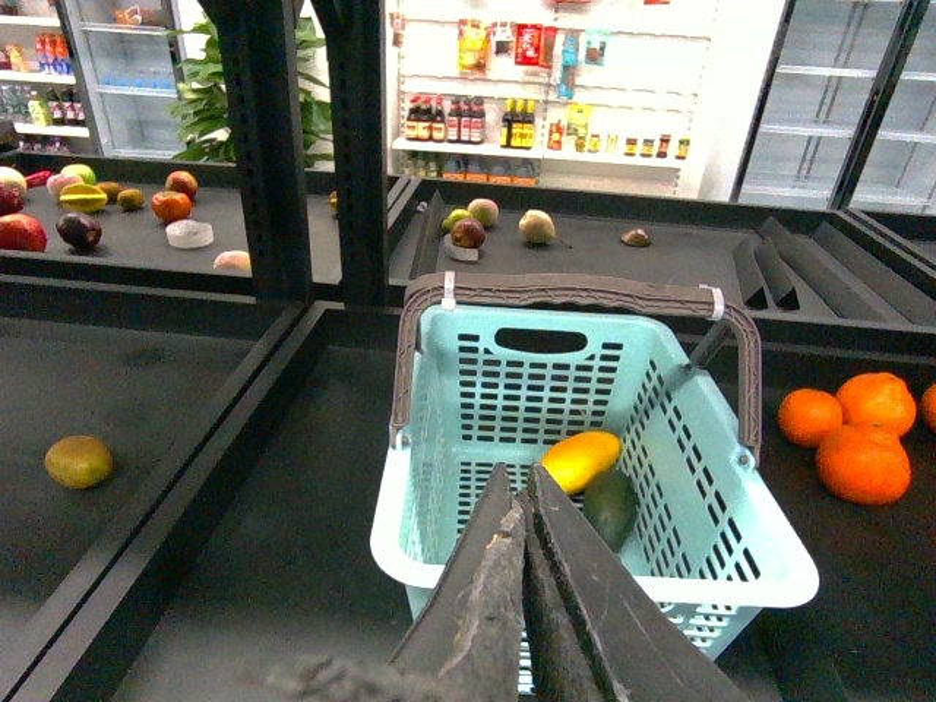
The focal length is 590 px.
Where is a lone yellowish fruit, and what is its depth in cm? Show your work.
Position in the image: (78, 462)
Endpoints: (78, 435), (78, 489)
Size in pixels = 489 − 435 = 54 px
Physical size ≈ 6.2 cm
Depth = focal length × physical size / size in pixels = 590 × 6.2 / 54 = 67.7 cm
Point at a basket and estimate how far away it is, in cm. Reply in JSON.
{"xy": [585, 424], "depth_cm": 71.4}
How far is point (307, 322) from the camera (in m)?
0.91
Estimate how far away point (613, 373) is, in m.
0.68
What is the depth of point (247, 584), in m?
0.56
